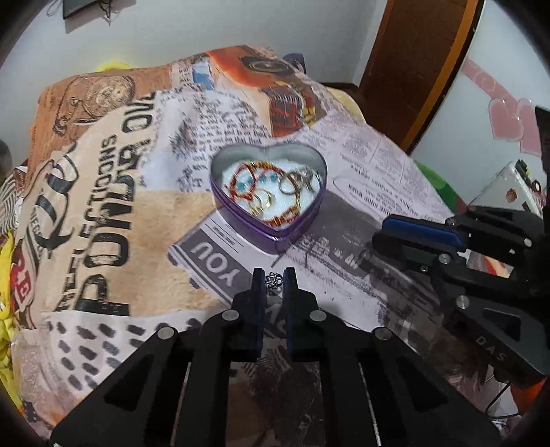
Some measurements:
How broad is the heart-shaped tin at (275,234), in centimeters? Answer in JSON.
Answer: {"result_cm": 8.3}
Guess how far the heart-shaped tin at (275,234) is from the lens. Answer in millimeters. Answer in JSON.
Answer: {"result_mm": 140}
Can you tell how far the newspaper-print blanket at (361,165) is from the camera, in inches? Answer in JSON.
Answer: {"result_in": 8.7}
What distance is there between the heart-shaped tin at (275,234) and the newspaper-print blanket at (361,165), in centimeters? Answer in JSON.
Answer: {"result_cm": 14.7}
